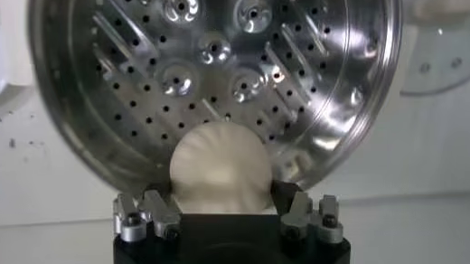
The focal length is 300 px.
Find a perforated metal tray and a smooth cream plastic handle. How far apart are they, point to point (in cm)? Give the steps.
Perforated metal tray: pixel (184, 38), depth ≈ 29.5 cm
Smooth cream plastic handle: pixel (455, 4), depth ≈ 39.5 cm
Gap in the image plane ≈ 36.5 cm
Depth gap = 39.5 - 29.5 = 10.0 cm
Distance = √(gap in the image plane² + depth gap²) = √(36.5² + 10.0²) = 37.8 cm
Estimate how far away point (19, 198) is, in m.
0.492
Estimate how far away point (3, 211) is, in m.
0.497
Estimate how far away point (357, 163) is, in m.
0.535
